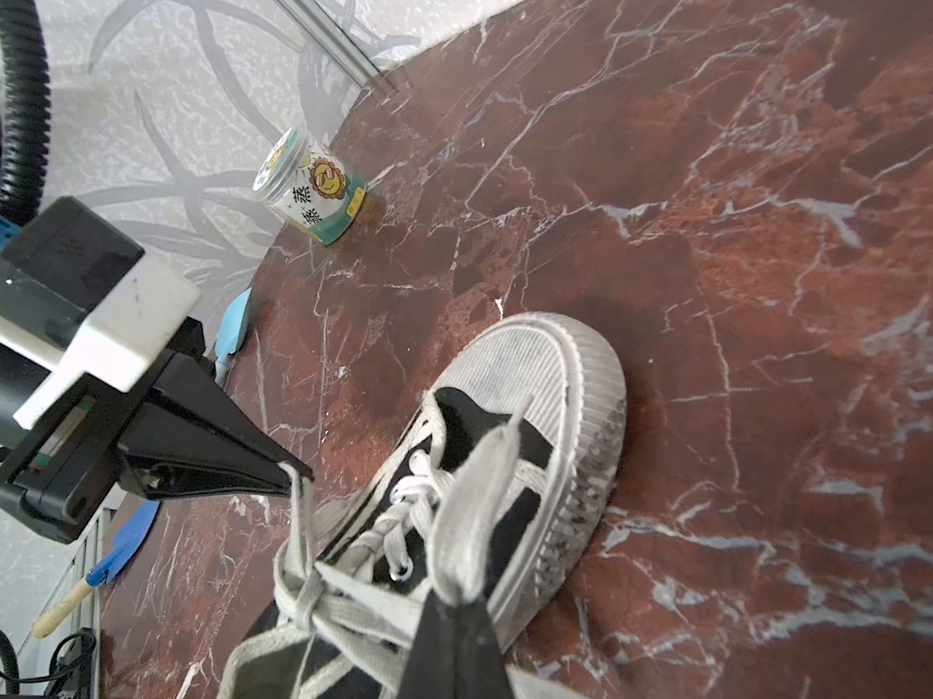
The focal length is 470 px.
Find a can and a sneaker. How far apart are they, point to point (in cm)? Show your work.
Can: at (306, 186), depth ≈ 45.8 cm
Sneaker: at (310, 677), depth ≈ 15.5 cm
Difference across the image ≈ 26.3 cm
Depth difference = 45.8 - 15.5 = 30.3 cm
Straight-line distance = sqrt(difference across the image^2 + depth difference^2) = sqrt(26.3^2 + 30.3^2) = 40.1 cm
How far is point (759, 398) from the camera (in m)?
0.16
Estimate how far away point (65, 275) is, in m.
0.13
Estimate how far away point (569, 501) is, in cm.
16.3
